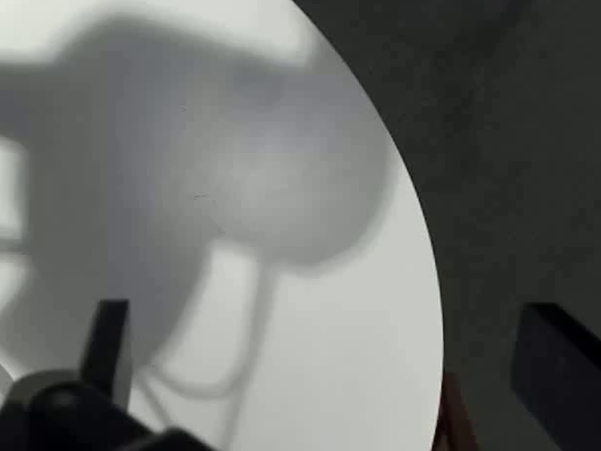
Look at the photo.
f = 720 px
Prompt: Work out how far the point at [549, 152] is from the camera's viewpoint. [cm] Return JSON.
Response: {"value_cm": 178.8}

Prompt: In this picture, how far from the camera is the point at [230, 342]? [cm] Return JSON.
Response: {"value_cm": 59.4}

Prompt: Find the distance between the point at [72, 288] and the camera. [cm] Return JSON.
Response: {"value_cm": 52.3}

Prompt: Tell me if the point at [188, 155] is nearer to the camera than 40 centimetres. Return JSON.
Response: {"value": false}

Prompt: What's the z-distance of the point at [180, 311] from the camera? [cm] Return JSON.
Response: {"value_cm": 56.6}

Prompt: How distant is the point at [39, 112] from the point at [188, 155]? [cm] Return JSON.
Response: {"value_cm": 11.2}

